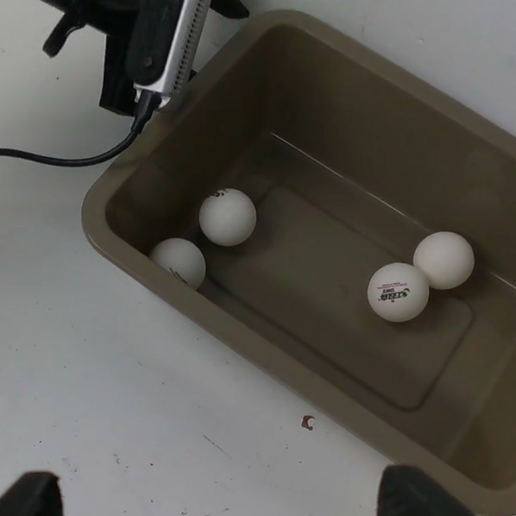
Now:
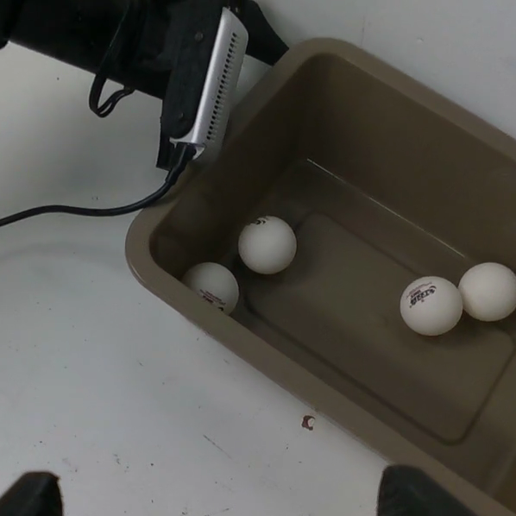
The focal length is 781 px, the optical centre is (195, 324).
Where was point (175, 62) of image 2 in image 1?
moved
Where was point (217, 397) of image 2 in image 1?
[216, 397]
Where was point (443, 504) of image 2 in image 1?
on the gripper
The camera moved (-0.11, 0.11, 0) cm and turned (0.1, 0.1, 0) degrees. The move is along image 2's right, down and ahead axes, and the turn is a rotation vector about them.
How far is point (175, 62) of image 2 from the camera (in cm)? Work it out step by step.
Same point in image 1: it moved, so can't triangulate
Depth by eye ≈ 45.8 cm
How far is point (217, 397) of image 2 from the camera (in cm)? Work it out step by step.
Same point in image 1: (216, 397)
Lens distortion: small
Without the rotation = (216, 397) rotated by (-0.1, -0.1, 0) degrees = (215, 398)
Disparity in x = 215 − 217 = -2 px, too small to triangulate
Depth by eye ≈ 52.0 cm
